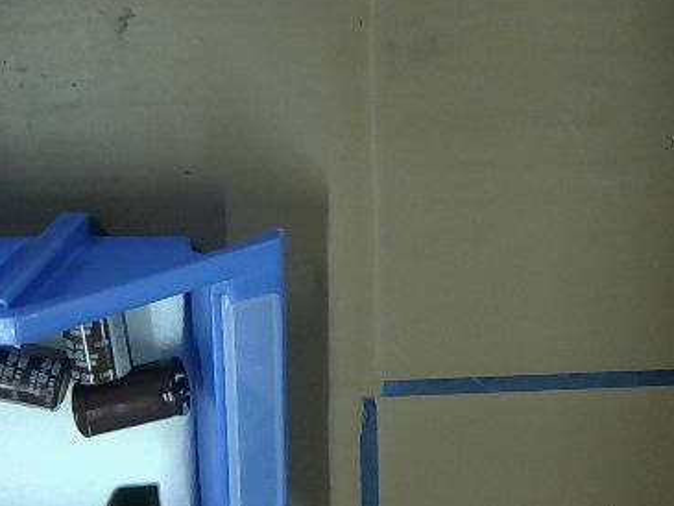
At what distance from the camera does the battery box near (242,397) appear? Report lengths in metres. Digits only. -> 0.403
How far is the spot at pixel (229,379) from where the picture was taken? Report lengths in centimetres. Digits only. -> 39.7
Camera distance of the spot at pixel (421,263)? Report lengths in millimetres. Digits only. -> 464
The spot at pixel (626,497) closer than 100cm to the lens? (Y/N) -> Y
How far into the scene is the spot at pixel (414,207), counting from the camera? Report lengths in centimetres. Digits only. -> 45.4
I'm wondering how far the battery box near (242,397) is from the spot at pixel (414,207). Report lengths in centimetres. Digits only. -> 13.4
